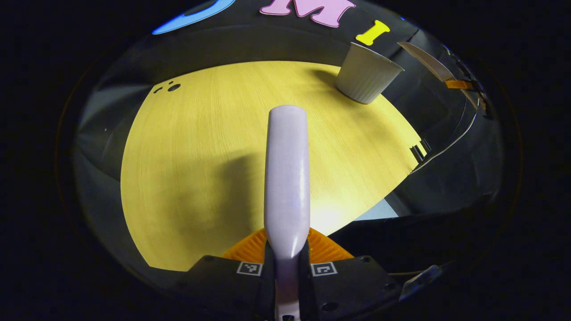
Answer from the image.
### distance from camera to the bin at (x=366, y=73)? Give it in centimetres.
29.6 cm.

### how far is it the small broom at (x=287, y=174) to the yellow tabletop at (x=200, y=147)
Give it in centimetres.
22.2 cm.

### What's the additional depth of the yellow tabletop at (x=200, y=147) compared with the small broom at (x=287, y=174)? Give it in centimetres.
13.5 cm.

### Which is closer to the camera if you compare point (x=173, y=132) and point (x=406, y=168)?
Point (x=173, y=132).

